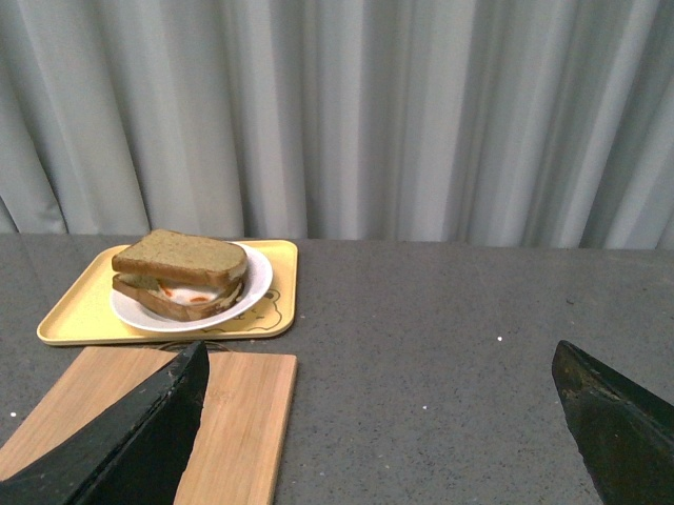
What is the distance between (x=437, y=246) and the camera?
27.46 inches

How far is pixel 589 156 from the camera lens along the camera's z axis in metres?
0.615

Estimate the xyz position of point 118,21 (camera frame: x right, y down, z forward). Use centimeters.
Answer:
(-29.7, -32.1, 56.4)

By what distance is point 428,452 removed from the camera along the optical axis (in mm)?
366

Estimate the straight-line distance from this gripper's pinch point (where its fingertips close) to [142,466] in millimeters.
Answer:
52

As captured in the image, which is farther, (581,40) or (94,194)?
(94,194)

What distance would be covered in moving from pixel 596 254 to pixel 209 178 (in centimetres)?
63.6

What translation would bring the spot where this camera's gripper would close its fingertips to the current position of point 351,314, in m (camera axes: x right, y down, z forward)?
(0.010, 0.049, 0.433)

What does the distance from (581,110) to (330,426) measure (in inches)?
22.27

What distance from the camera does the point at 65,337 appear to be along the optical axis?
1.629 feet

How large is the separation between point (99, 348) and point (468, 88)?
0.583 meters

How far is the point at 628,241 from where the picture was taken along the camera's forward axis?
681 millimetres

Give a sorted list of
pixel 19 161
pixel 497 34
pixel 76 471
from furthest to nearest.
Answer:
pixel 19 161 → pixel 497 34 → pixel 76 471

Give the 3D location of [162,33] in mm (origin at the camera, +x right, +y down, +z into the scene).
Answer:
(-229, -295, 544)

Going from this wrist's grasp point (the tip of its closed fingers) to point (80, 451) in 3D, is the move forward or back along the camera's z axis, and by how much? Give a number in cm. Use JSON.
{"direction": "back", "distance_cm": 3.6}

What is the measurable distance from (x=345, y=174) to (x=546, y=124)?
305 millimetres

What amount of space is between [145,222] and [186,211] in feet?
0.283

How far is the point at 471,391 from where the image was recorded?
16.74 inches

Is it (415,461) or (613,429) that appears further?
(415,461)

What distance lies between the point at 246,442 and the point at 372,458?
0.108 metres

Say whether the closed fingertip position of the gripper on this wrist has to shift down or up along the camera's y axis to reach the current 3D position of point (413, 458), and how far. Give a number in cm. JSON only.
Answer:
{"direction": "down", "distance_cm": 15.1}

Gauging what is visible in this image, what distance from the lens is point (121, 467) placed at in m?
0.067

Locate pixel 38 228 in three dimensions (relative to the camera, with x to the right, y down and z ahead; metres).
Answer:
(-0.520, -0.050, 0.722)

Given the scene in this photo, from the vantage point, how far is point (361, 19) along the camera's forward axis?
553mm

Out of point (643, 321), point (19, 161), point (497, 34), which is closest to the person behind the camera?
point (643, 321)

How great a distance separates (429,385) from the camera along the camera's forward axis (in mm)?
432

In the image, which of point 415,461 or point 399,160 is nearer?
point 415,461
